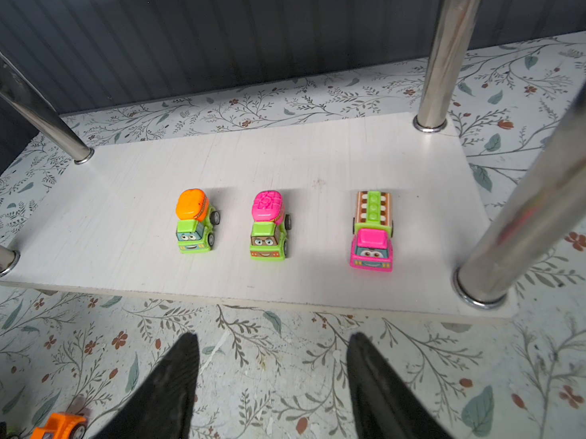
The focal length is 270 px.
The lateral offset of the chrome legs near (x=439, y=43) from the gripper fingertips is 14 cm right.
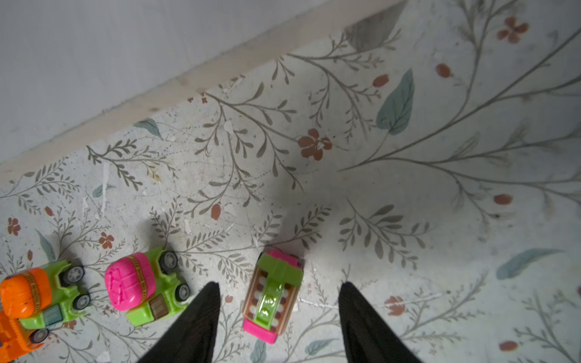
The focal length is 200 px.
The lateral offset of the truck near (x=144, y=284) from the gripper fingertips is 8 cm left.
